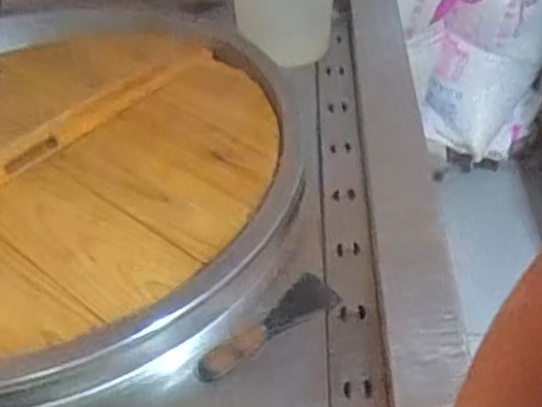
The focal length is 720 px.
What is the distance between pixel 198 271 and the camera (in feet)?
2.682

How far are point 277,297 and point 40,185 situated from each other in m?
0.363

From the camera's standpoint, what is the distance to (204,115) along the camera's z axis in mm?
1057

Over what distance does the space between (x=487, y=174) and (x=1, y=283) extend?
168.6 cm

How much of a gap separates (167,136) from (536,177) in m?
1.527

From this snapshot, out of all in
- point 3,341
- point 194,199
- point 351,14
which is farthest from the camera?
point 351,14

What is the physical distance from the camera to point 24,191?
955mm

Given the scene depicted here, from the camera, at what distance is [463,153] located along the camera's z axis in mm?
2200

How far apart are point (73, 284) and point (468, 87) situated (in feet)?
5.261

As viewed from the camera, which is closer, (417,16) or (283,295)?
(283,295)

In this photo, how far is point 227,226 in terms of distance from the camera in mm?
886

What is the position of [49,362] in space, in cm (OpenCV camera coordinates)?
(-22.6, 16.2, 73.3)

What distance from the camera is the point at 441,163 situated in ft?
7.187

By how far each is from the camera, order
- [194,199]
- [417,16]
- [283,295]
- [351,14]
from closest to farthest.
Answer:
1. [283,295]
2. [194,199]
3. [351,14]
4. [417,16]

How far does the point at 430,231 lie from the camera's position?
0.867 metres

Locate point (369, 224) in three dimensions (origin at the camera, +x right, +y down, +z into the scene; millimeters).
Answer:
(129, 27, 945)

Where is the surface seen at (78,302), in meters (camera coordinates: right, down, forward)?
(-0.214, 0.111, 0.803)

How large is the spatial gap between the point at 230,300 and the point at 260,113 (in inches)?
13.20

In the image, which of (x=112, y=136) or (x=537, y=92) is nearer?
(x=112, y=136)

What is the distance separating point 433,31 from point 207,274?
1.480 metres

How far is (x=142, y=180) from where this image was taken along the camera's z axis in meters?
0.960

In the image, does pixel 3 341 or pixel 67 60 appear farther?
pixel 67 60

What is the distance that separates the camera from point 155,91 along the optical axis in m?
1.121
